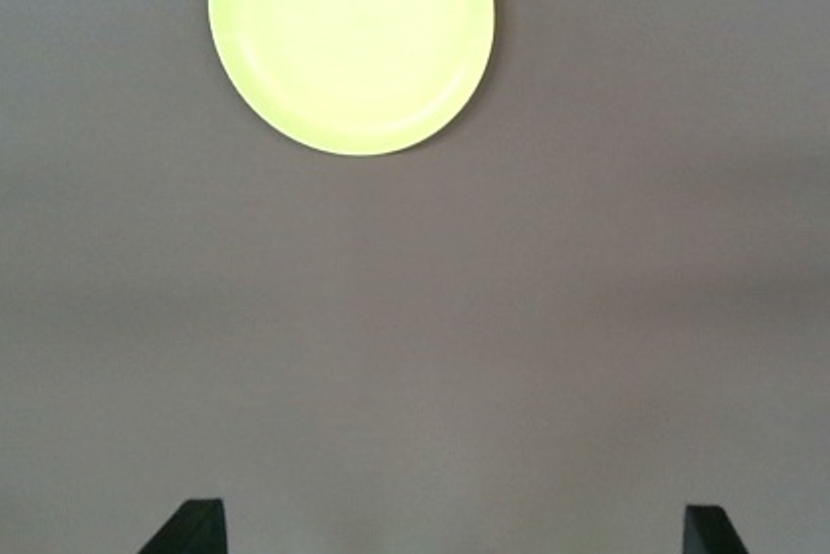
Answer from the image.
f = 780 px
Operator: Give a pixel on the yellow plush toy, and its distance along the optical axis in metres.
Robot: not in frame
